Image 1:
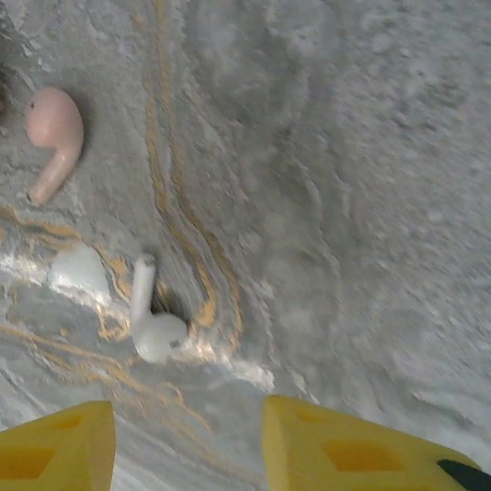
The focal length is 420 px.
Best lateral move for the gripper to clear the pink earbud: right.
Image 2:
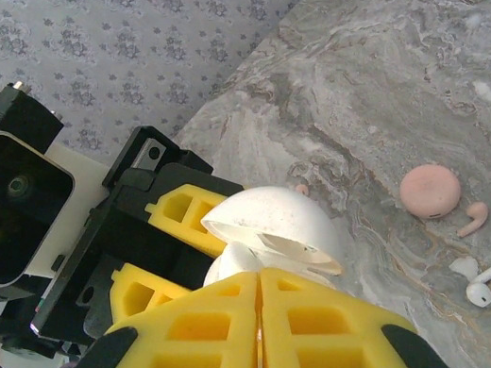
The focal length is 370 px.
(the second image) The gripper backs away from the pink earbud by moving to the left.
